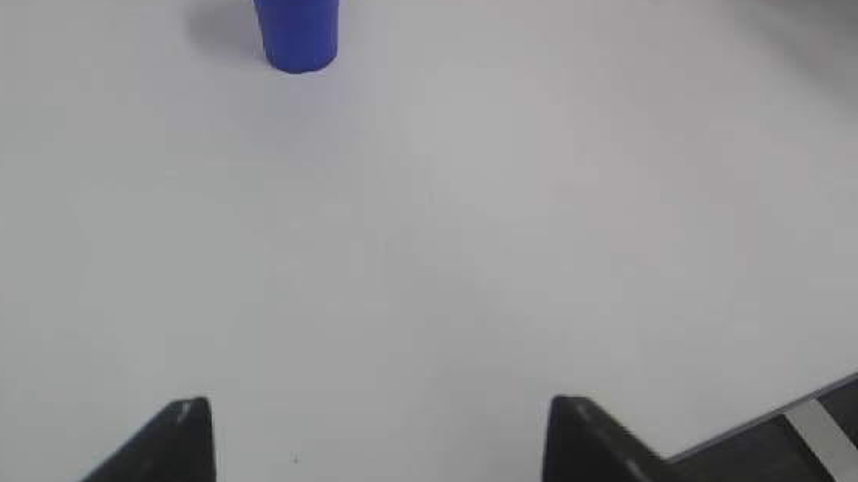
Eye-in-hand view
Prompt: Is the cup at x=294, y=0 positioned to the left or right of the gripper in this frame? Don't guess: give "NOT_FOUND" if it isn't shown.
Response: Left

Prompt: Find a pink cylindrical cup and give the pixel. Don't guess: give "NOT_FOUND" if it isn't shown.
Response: NOT_FOUND

